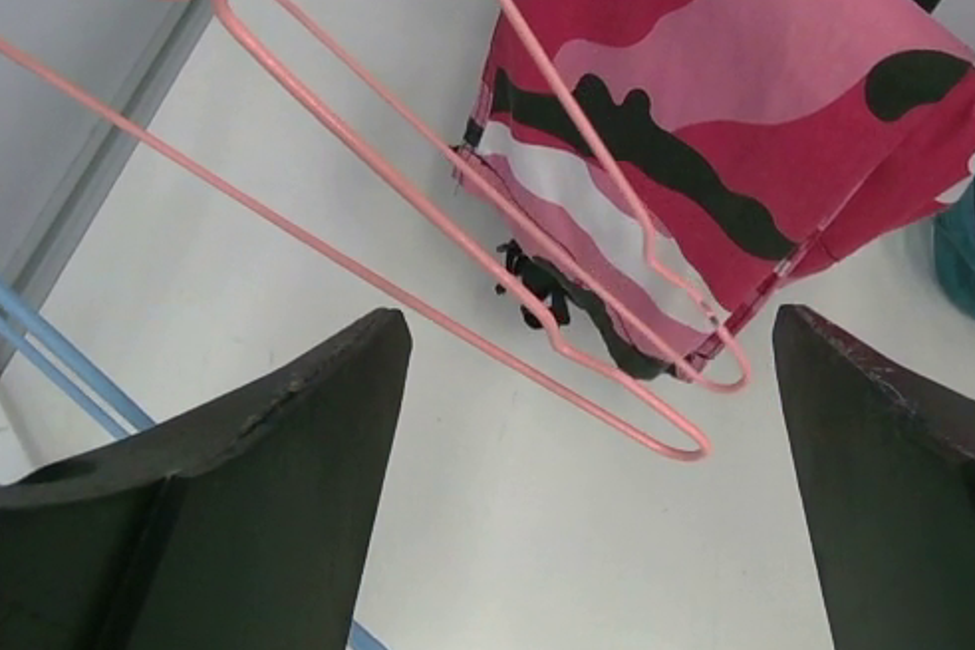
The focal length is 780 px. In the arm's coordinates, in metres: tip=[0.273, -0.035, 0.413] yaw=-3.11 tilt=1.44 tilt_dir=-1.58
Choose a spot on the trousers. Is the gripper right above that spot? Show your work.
Trousers: at (751, 84)
Where the gripper would land: (429, 572)
Offset right in the image ≈ 0.097 m
Offset up in the image ≈ 0.158 m
Image right, in the arm's axes = (cos(yaw), sin(yaw)) = (cos(-3.11), sin(-3.11)) = (-1.000, -0.032)
Image up, in the arm's axes = (-sin(yaw), cos(yaw)) = (0.032, -1.000)
Move = offset right · image right + offset up · image up = 0.097 · (-1.000, -0.032) + 0.158 · (0.032, -1.000) = (-0.092, -0.161) m
New position = tip + move = (0.273, -0.035) + (-0.092, -0.161) = (0.181, -0.196) m
Length of the move = √((-0.092)² + (-0.161)²) = 0.185 m
Lined up (within 0.02 m)? 0.185 ≥ 0.02, so no
